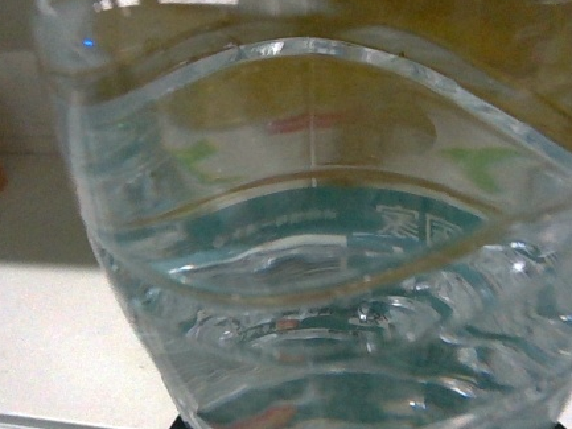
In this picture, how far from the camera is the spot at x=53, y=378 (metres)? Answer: 0.363 metres
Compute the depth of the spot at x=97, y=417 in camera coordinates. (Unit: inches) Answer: 13.1 inches
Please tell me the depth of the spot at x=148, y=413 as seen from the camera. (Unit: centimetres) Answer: 33.0 centimetres
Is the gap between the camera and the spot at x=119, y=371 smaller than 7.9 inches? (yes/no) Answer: No
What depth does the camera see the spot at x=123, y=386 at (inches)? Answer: 13.8 inches
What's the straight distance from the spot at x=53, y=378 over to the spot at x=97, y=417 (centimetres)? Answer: 5.4 centimetres
